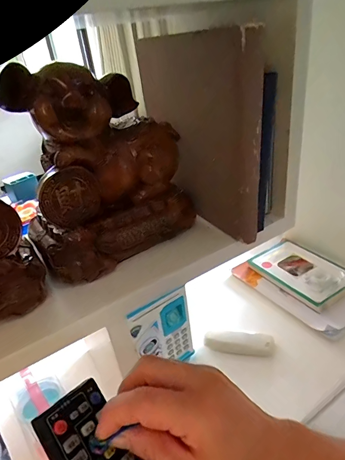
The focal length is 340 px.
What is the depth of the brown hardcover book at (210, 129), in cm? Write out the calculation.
Endpoints: (236, 25), (236, 240)
Actual size ≈ 29.4 cm
Size in the image = 240 - 25 = 215 px
Depth = focal length × actual size / size in the image = 340 × 29.4 / 215 = 46.5 cm
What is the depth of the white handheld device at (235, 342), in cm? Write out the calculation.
Endpoints: (203, 340), (275, 346)
Actual size ≈ 13.7 cm
Size in the image = √((275 - 203)² + (346 - 340)²) = 72 px
Depth = focal length × actual size / size in the image = 340 × 13.7 / 72 = 64.7 cm
